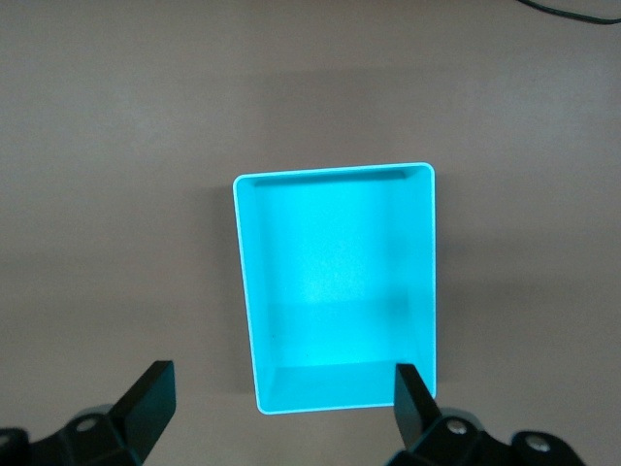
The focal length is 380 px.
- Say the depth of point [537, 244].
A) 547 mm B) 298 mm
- A
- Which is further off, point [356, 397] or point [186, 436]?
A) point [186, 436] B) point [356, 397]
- A
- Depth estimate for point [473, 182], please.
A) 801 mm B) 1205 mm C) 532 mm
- C
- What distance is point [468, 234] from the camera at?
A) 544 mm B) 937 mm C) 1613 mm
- A
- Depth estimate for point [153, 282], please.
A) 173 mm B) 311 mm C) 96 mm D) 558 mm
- D
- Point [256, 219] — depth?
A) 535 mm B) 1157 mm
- A
